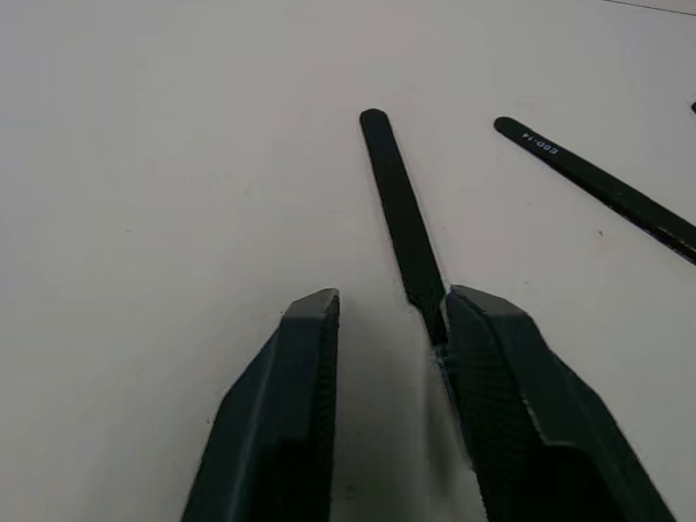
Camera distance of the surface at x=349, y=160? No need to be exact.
141 millimeters.
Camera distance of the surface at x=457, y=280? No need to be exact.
118 millimeters.
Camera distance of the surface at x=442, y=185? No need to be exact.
138 millimeters.
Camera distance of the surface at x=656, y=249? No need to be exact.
130 millimeters.
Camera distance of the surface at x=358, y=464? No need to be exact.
90 millimeters.
